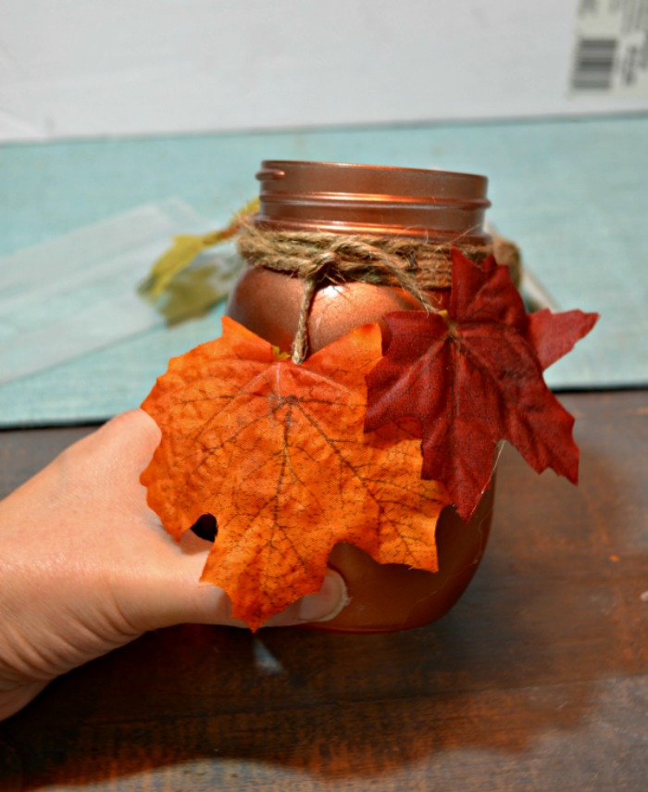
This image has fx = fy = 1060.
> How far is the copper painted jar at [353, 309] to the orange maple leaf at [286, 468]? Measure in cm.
5.1 cm
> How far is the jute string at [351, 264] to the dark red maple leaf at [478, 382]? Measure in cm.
5.0 cm
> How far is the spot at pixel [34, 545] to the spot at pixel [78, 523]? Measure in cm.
1.5 cm
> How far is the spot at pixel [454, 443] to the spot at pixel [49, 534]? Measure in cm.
12.9 cm
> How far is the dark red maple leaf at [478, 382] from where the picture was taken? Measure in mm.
Estimated at 303 mm.
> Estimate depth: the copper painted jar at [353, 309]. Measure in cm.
Around 30.7 cm.
